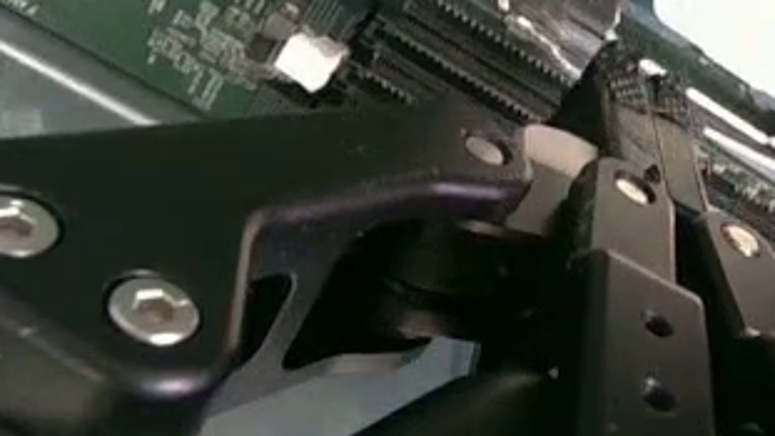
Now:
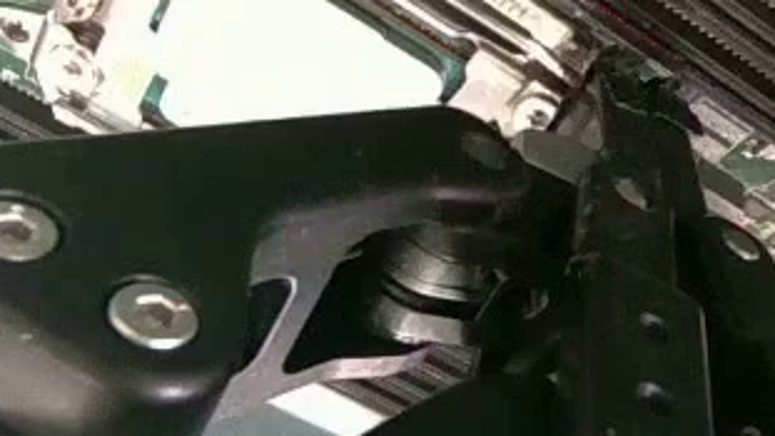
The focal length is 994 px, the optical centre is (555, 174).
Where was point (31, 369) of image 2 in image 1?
moved
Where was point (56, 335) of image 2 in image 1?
on the gripper
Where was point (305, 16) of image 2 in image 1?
out of view
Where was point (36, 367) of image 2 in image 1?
moved
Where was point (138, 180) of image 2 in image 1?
on the gripper
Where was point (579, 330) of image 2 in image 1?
on the gripper
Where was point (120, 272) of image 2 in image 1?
on the gripper
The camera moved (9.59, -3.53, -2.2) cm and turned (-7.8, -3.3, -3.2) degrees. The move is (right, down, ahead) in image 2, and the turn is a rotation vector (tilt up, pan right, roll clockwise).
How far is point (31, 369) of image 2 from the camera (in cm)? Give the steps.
In image 1: it moved, so can't triangulate
Depth by eye ≈ 6.5 cm
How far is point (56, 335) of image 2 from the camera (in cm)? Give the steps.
In image 1: it moves with the camera, so can't triangulate
Depth by eye ≈ 6.5 cm
